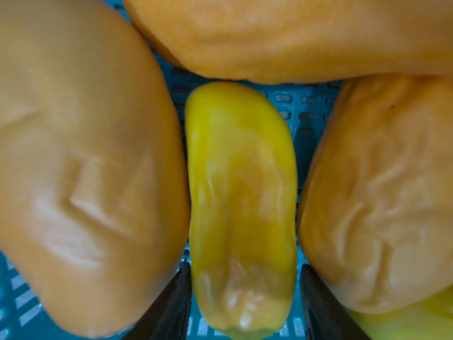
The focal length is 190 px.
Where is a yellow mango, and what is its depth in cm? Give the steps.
Location: (241, 157)
Endpoints: (191, 212), (295, 208)
Size in the image = sqrt((295 - 191)^2 + (212 - 208)^2) = 104 px
Actual size: about 4.2 cm
Depth = focal length * actual size / size in the image = 190 * 4.2 / 104 = 7.7 cm
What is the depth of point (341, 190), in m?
0.070
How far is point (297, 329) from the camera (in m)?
0.126
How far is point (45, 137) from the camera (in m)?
0.049
